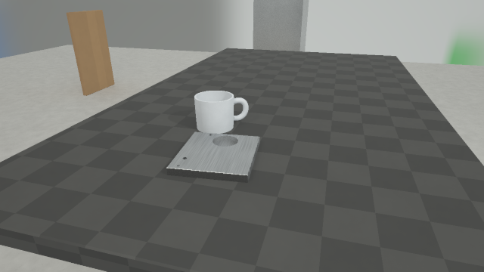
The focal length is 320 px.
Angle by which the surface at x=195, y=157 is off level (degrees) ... 0
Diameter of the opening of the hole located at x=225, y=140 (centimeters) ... 4.1
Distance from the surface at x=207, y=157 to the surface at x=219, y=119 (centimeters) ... 11.4
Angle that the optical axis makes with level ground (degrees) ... 24
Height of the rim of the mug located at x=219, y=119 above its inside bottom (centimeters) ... 5.5
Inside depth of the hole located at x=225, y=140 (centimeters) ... 0.8
